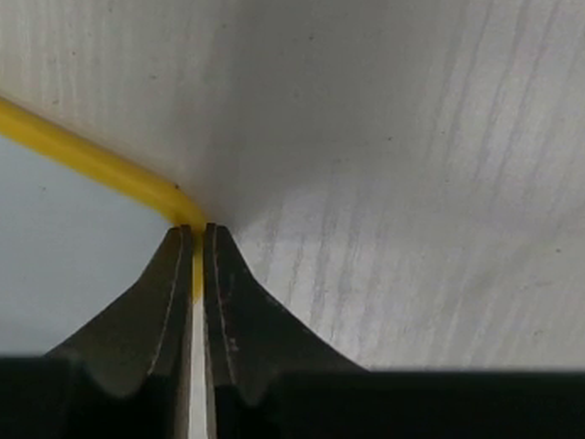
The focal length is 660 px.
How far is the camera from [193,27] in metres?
0.124

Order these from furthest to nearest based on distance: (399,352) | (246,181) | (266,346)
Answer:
1. (399,352)
2. (246,181)
3. (266,346)

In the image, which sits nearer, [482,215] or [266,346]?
[266,346]

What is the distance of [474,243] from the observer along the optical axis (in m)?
0.147

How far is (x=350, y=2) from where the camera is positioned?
0.118m

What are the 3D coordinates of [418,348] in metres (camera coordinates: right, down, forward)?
(0.030, 0.031, 0.167)

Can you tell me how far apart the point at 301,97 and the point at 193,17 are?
0.086ft

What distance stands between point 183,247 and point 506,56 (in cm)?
6.9

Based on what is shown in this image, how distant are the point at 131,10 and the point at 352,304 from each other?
0.278 ft

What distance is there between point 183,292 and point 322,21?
0.183 ft

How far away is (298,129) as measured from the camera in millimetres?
135

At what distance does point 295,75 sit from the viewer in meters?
0.128

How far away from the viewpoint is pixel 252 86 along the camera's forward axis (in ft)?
0.429

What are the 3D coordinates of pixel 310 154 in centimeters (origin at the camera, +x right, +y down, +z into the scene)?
(0.3, -1.4, 13.8)

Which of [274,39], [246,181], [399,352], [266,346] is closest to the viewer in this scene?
[266,346]

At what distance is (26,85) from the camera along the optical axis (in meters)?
0.136

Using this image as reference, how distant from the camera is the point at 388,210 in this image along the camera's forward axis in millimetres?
145

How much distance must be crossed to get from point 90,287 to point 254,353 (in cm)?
9.9

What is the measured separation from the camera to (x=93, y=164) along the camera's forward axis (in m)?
0.145

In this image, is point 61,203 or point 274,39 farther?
point 61,203

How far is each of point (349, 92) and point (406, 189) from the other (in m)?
0.025

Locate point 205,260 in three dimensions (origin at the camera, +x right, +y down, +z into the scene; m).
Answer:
(-0.017, 0.008, 0.132)

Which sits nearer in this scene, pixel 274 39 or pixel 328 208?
pixel 274 39
